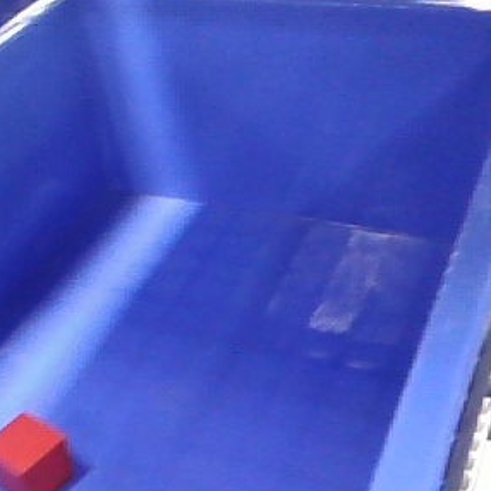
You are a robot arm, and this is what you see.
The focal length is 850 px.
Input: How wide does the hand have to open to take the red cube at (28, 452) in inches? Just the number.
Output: 1.9
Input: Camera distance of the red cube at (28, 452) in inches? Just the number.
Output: 18.9
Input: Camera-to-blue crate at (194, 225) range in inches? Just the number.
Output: 27.0
